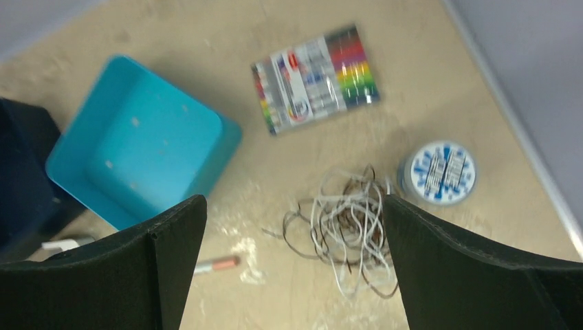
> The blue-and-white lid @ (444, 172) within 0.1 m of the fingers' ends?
no
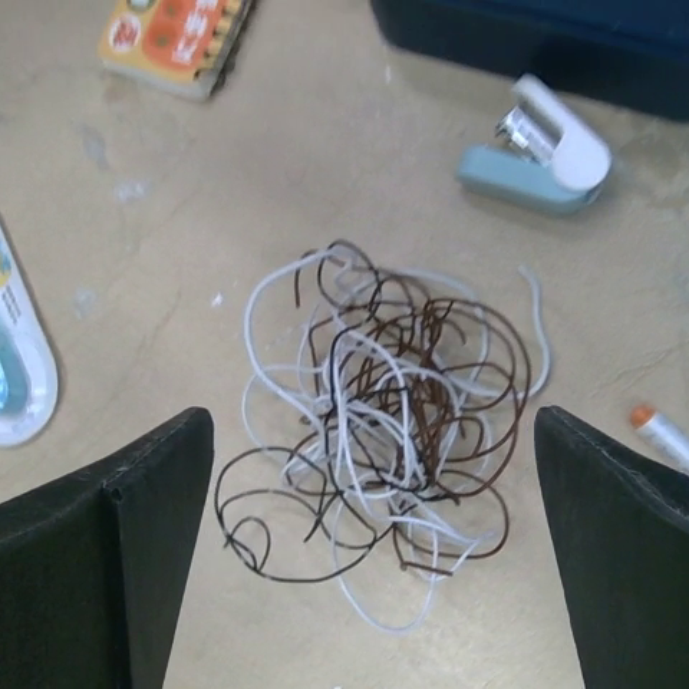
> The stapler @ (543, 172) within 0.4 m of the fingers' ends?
yes
